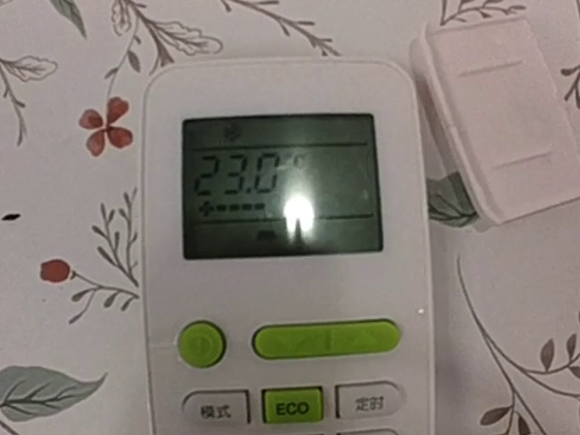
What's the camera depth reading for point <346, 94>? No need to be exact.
Roughly 0.09 meters from the viewpoint.
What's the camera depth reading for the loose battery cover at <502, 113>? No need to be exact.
Roughly 0.10 meters from the viewpoint.
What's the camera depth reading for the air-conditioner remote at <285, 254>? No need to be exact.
Roughly 0.08 meters from the viewpoint.
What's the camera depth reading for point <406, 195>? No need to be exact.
Roughly 0.08 meters from the viewpoint.
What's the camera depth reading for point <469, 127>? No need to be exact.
Roughly 0.10 meters from the viewpoint.
